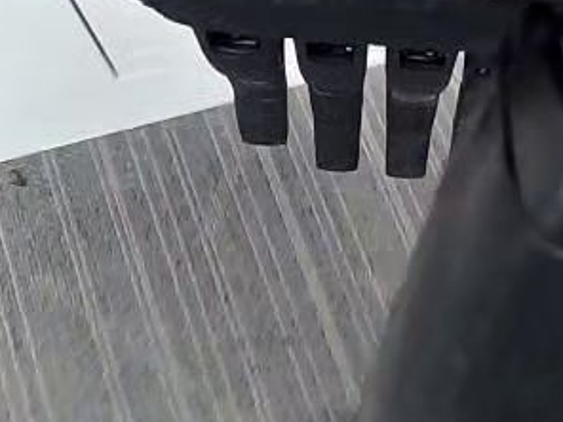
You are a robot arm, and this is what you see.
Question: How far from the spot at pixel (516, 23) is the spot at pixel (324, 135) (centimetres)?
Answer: I'd say 11.2 cm.

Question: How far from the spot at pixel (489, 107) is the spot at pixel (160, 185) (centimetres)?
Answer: I'd say 64.8 cm.

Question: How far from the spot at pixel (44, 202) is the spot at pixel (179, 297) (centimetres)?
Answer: I'd say 17.6 cm.

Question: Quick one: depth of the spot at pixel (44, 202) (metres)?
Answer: That's 0.691 m.

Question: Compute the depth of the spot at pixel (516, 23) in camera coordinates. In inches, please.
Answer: 2.2 in from the camera.

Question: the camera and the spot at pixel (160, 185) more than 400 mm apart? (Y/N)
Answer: Y

